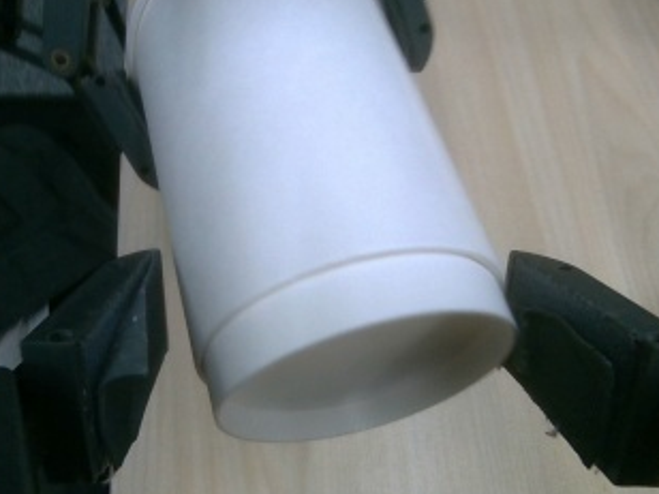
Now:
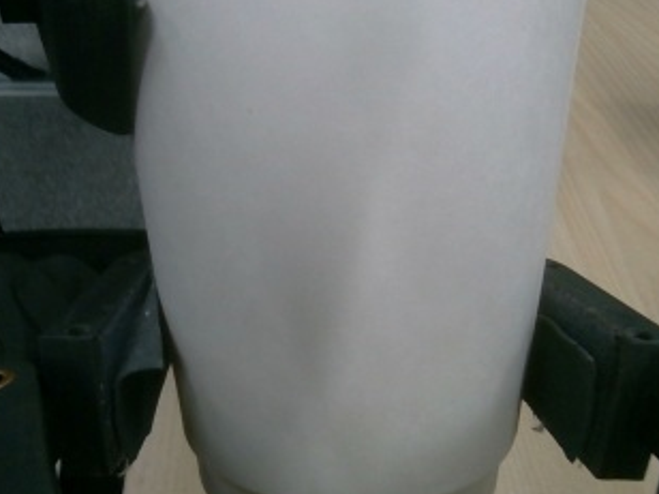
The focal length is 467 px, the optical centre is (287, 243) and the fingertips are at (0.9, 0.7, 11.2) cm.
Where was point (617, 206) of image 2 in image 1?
[593, 73]
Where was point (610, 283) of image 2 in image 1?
[572, 154]
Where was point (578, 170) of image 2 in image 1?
[561, 32]
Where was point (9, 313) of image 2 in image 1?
out of view
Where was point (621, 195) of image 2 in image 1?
[598, 61]
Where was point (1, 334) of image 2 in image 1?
out of view
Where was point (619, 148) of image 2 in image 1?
[606, 9]
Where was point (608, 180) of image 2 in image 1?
[589, 45]
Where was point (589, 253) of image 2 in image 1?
[558, 123]
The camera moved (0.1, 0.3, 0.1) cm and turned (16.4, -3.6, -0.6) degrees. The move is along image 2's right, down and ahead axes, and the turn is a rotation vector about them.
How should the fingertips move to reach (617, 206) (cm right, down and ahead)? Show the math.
Same point in image 1: (593, 73)
Lens distortion: small
Without the rotation = (593, 73) rotated by (-16.4, 3.6, 0.6) degrees = (618, 213)
Parallax in y = 213 - 206 = 7 px, too small to triangulate
Depth by eye ~ 25.7 cm
Right of the camera ~ 18.3 cm
Down from the camera ~ -2.1 cm
From the fingertips = (right, down, depth) - fingertips = (18.3, -2.1, 25.7) - (0.9, 0.7, 11.2) = (17.4, -2.8, 14.5) cm
Between the fingers? no
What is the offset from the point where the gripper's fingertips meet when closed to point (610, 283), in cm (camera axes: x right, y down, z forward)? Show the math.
Same point in image 1: (572, 154)
Lens distortion: small
Without the rotation = (572, 154) rotated by (-16.4, 3.6, 0.6) degrees = (610, 291)
Parallax in y = 291 - 283 = 8 px, too small to triangulate
Depth by eye ~ 22.6 cm
Right of the camera ~ 15.8 cm
Down from the camera ~ 2.0 cm
From the fingertips = (right, down, depth) - fingertips = (15.8, 2.0, 22.6) - (0.9, 0.7, 11.2) = (14.9, 1.3, 11.4) cm
Between the fingers? no
